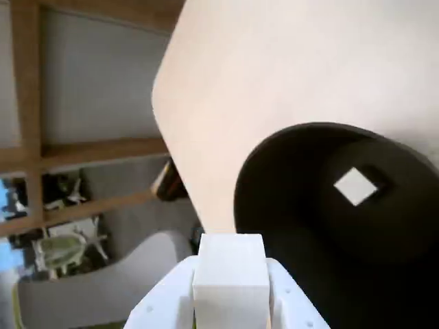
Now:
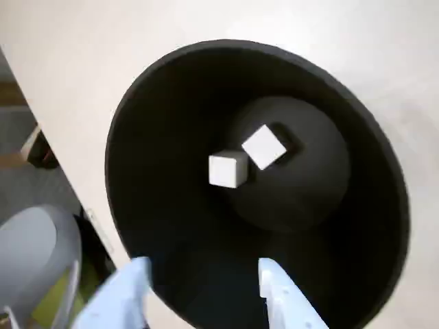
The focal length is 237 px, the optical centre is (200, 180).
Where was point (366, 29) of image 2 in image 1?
out of view
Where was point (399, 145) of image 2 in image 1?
out of view
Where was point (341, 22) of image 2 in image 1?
out of view
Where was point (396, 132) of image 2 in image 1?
out of view
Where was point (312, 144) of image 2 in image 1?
[408, 183]
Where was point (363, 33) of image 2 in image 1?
out of view
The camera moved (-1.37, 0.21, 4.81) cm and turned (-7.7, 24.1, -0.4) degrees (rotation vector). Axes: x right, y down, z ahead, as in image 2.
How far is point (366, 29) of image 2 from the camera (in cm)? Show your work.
In image 1: out of view, so can't triangulate
Depth by eye ≈ 15.1 cm
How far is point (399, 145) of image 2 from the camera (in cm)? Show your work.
In image 1: out of view, so can't triangulate
Depth by eye ≈ 15.5 cm
